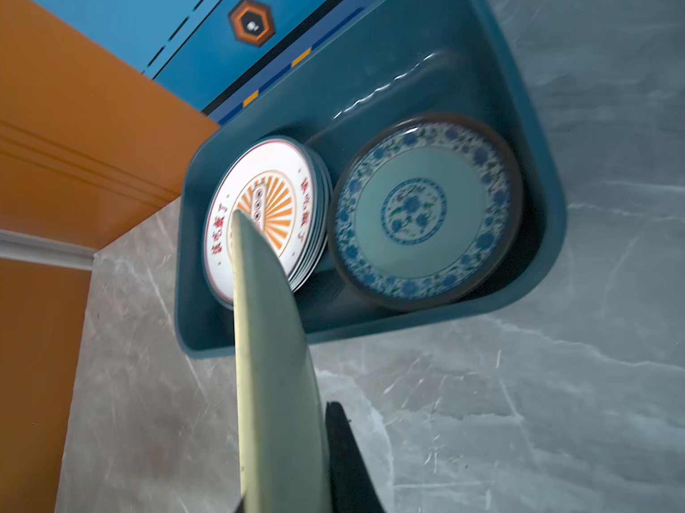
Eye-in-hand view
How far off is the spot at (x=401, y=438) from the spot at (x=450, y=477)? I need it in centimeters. About 3.8 centimeters.
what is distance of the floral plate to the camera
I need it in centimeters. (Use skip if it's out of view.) About 25.2 centimeters.
